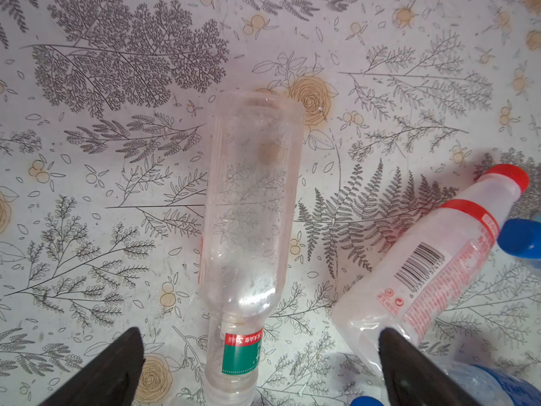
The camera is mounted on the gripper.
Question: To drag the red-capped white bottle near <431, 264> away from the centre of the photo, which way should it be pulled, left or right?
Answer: Right

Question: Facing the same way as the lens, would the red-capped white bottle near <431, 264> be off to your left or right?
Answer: Right

